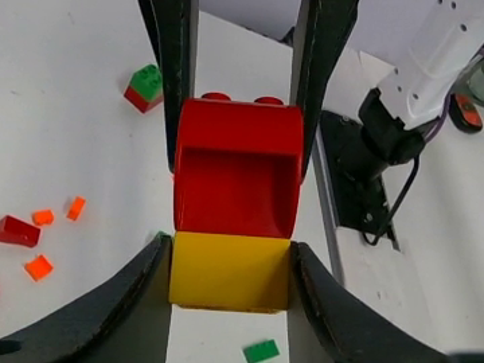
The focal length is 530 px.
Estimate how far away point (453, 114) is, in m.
0.98
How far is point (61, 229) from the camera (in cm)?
47.3
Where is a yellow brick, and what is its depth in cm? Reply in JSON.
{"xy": [230, 273], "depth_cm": 13.6}
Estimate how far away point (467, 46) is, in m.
0.49
